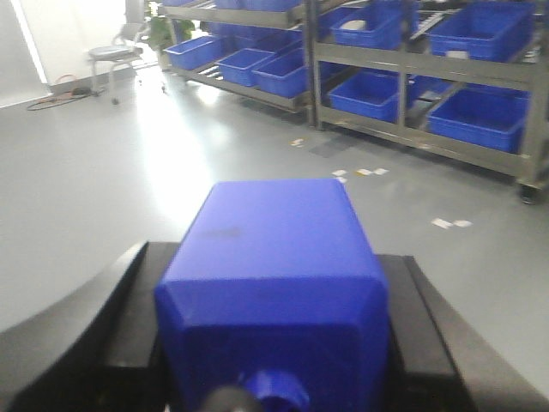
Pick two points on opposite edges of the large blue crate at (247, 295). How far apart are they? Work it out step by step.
Physical span ≈ 4.1 cm
Edge pixels: (155, 295), (386, 295)
Span in the image = 386 - 155 = 231 px
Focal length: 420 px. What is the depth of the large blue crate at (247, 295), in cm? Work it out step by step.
Depth = focal length * physical span / span in the image = 420 * 4.1 / 231 = 7.5 cm
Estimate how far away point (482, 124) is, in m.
2.196
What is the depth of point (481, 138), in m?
1.958
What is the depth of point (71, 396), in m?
0.070
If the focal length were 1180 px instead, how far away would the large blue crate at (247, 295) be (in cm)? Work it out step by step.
Depth = focal length * physical span / span in the image = 1180 * 4.1 / 231 = 20.9 cm
